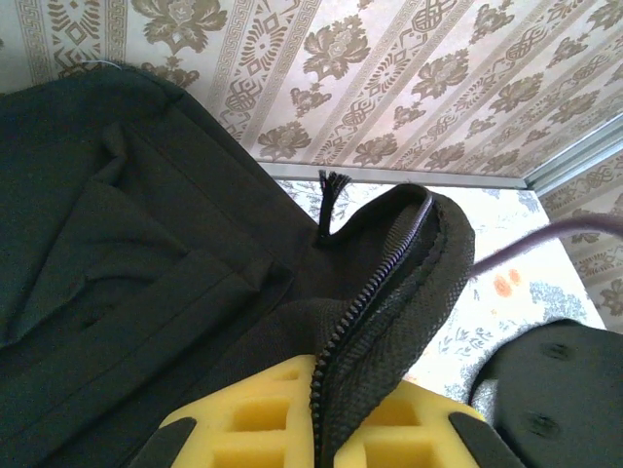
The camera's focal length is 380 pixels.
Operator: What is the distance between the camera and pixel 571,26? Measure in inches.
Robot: Estimated at 16.0 inches.
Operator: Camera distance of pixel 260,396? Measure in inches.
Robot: 2.8 inches.
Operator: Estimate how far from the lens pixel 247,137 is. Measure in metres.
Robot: The camera is 0.440 metres from pixel 247,137.
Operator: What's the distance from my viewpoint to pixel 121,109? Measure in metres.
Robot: About 0.312 metres from the camera.
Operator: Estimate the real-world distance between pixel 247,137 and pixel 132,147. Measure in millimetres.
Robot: The distance is about 151 millimetres.
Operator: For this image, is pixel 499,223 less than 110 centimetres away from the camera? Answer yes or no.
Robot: Yes
